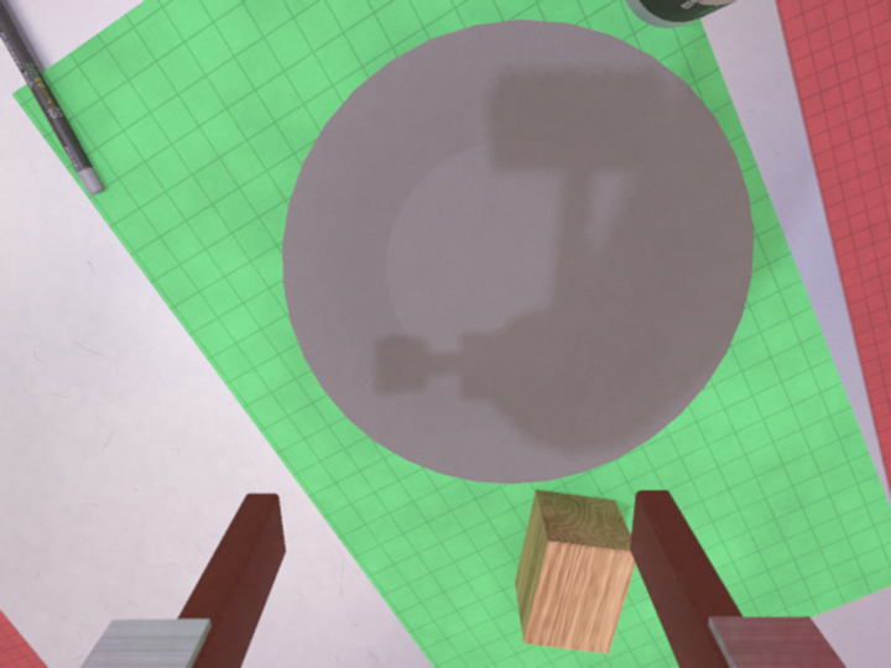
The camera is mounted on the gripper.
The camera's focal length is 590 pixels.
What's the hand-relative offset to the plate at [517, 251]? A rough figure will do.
To get to the plate: 1 inch right, 2 inches up and 6 inches forward.
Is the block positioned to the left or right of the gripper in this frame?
Going by the photo, right.
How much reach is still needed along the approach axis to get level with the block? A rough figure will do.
4 inches.
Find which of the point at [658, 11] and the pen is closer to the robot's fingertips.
Pretty sure it's the point at [658, 11].
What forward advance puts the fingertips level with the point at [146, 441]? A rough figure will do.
Estimated 6 inches.
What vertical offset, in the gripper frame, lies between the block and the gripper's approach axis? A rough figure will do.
I'd say 5 inches down.
